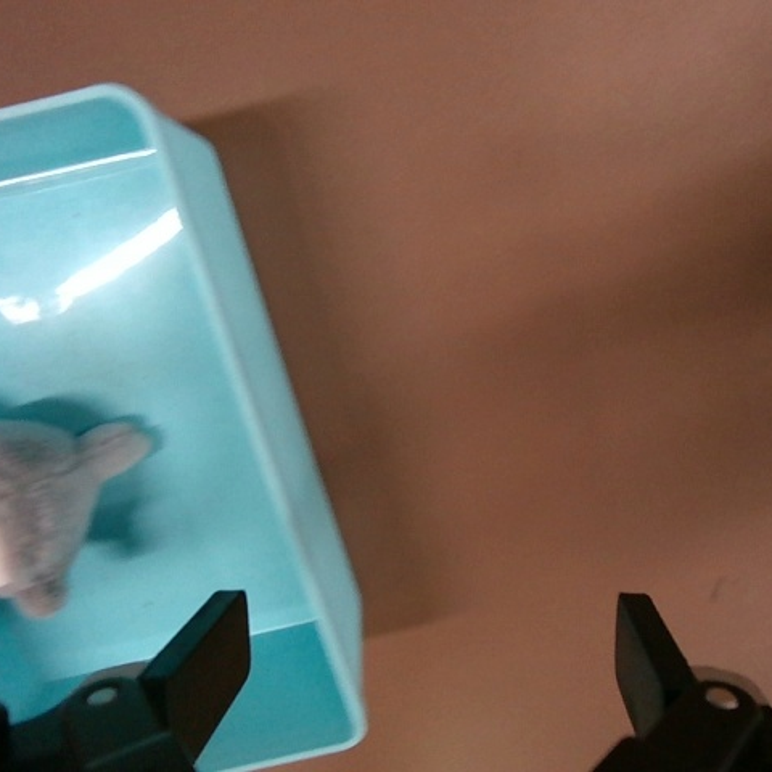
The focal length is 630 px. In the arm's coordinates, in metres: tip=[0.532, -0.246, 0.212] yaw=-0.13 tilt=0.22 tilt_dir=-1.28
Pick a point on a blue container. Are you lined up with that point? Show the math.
Blue container: pixel (106, 301)
Spot straight below the gripper: (419, 394)
Offset right in the picture ≈ -0.166 m
Offset up in the picture ≈ 0.062 m
Picture right, in the arm's axes = (cos(yaw), sin(yaw)) = (cos(-0.13), sin(-0.13)) = (0.992, -0.130)
Picture up, in the arm's axes = (-sin(yaw), cos(yaw)) = (0.130, 0.992)
Move = offset right * picture right + offset up * picture up = -0.166 * (0.992, -0.130) + 0.062 * (0.130, 0.992) = (-0.157, 0.083) m
Target = tip + move = (0.532, -0.246) + (-0.157, 0.083) = (0.375, -0.163) m
Length of the move = sqrt((-0.157)^2 + 0.083^2) = 0.178 m
Lined up (within 0.02 m)? 0.178 >= 0.02, so no
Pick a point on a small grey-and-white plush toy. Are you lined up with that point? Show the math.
Small grey-and-white plush toy: pixel (28, 478)
Spot straight below the gripper: (419, 394)
Offset right in the picture ≈ -0.195 m
Offset up in the picture ≈ -0.017 m
Picture right, in the arm's axes = (cos(yaw), sin(yaw)) = (cos(-0.13), sin(-0.13)) = (0.992, -0.130)
Picture up, in the arm's axes = (-sin(yaw), cos(yaw)) = (0.130, 0.992)
Move = offset right * picture right + offset up * picture up = -0.195 * (0.992, -0.130) + (-0.017) * (0.130, 0.992) = (-0.196, 0.008) m
Target = tip + move = (0.532, -0.246) + (-0.196, 0.008) = (0.336, -0.238) m
Length of the move = sqrt((-0.196)^2 + 0.008^2) = 0.196 m
Lined up (within 0.02 m)? 0.196 >= 0.02, so no
